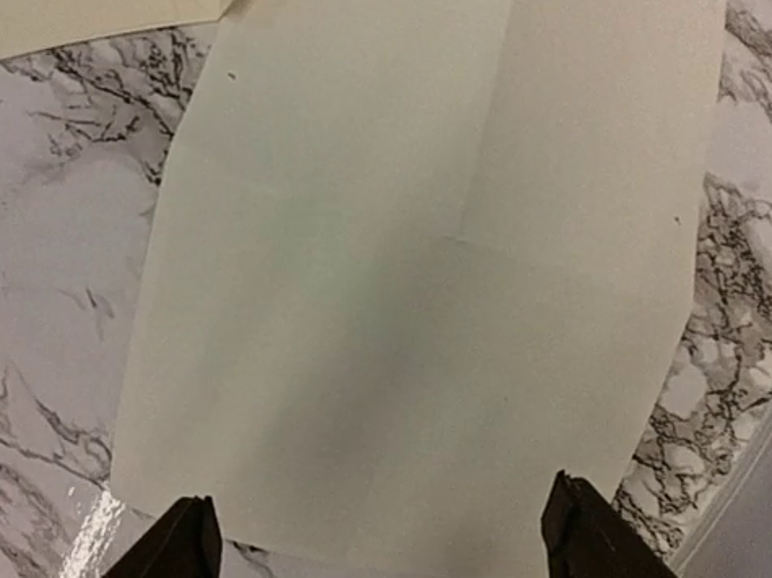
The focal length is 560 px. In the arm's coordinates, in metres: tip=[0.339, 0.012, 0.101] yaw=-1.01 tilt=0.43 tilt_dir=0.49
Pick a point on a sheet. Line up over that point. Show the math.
Sheet: at (415, 302)
Spot straight below the gripper: (357, 392)
Gap right in the image ~ 0.019 m
Gap up in the image ~ 0.030 m
Image right, in the arm's axes = (cos(yaw), sin(yaw)) = (cos(-1.01), sin(-1.01)) = (0.532, -0.847)
Image up, in the arm's axes = (-sin(yaw), cos(yaw)) = (0.847, 0.532)
Move = gap right * image right + gap up * image up = 0.019 * (0.532, -0.847) + 0.030 * (0.847, 0.532) = (0.036, 0.000) m
New position = tip + move = (0.339, 0.012) + (0.036, 0.000) = (0.375, 0.012) m
Length of the move = sqrt(0.036**2 + 0.000**2) = 0.036 m
Lined up before moving (within 0.02 m)? 0.036 >= 0.02, so no
